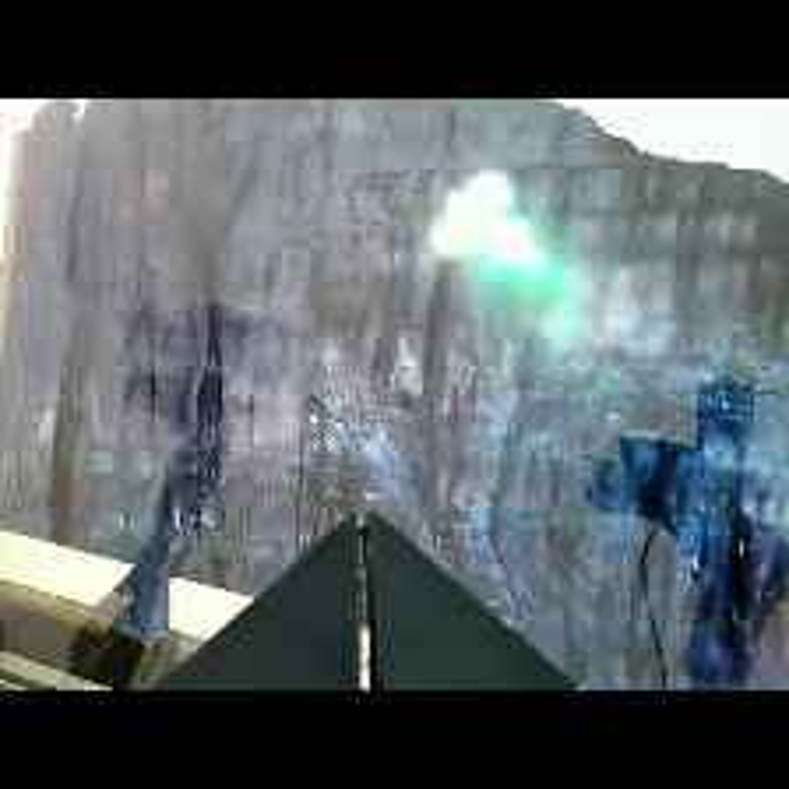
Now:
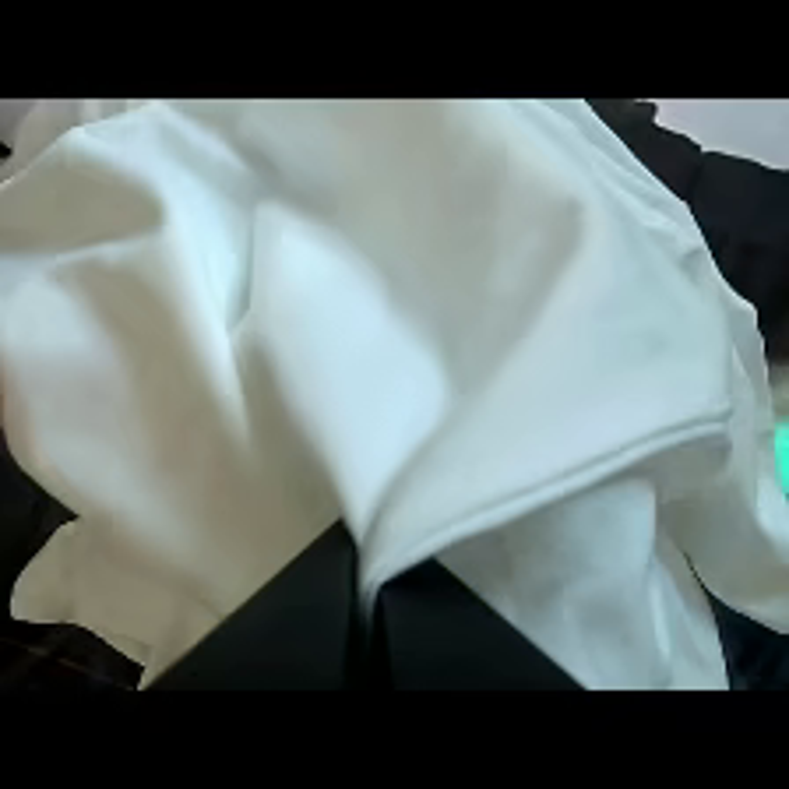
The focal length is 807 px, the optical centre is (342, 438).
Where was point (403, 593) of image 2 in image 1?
on the gripper
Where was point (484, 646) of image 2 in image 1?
on the gripper
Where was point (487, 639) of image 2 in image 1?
on the gripper
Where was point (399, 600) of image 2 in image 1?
on the gripper
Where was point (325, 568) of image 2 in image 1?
on the gripper
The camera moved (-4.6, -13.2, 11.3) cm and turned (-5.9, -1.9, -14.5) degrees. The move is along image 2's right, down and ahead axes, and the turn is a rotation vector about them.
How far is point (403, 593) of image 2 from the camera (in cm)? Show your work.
In image 1: it moves with the camera, so can't triangulate
Depth by eye ~ 12.6 cm
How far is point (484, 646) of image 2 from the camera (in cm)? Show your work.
In image 1: it moves with the camera, so can't triangulate
Depth by eye ~ 10.9 cm
